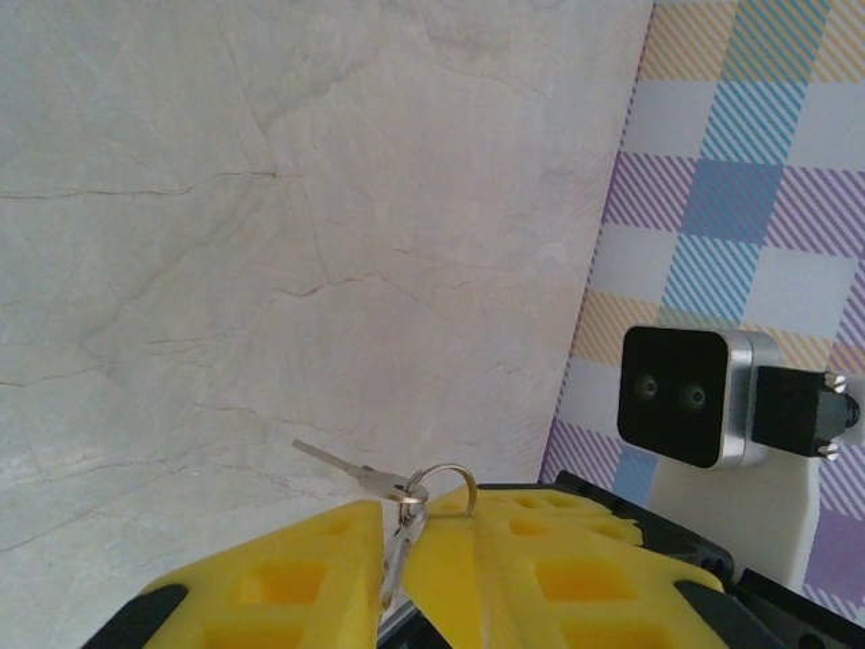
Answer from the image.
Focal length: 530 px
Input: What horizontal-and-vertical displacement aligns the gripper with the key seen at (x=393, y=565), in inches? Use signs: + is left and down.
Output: (0.3, 1.2)
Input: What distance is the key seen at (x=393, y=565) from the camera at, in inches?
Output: 4.8
